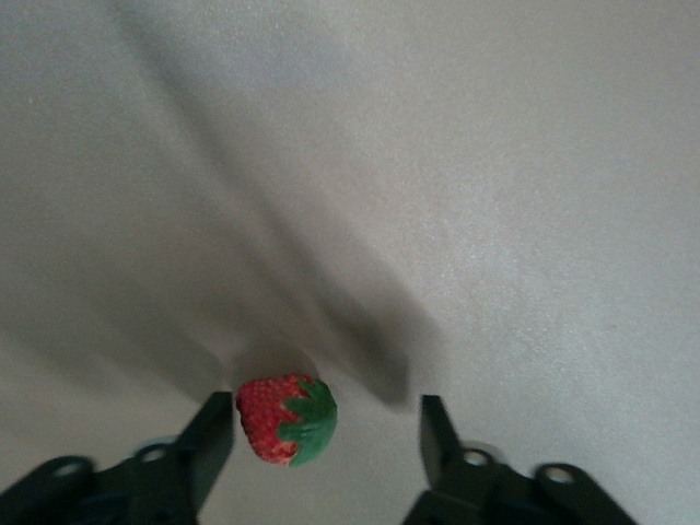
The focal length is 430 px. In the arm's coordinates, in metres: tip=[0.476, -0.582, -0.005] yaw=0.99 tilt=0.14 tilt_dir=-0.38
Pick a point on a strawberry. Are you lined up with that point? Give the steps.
Strawberry: pixel (287, 420)
Spot straight below the gripper: (326, 427)
Gap right in the image: about -0.011 m
Gap up in the image: about 0.019 m
Image right, in the arm's axes = (cos(yaw), sin(yaw)) = (cos(0.99), sin(0.99)) = (0.549, 0.836)
Image up, in the arm's axes = (-sin(yaw), cos(yaw)) = (-0.836, 0.549)
Move = gap right * image right + gap up * image up = -0.011 * (0.549, 0.836) + 0.019 * (-0.836, 0.549) = (-0.022, 0.001) m
Target = tip + move = (0.476, -0.582) + (-0.022, 0.001) = (0.454, -0.581) m
Distance to move = sqrt((-0.022)^2 + 0.001^2) = 0.022 m
Lined up (within 0.02 m)? 0.022 >= 0.02, so no
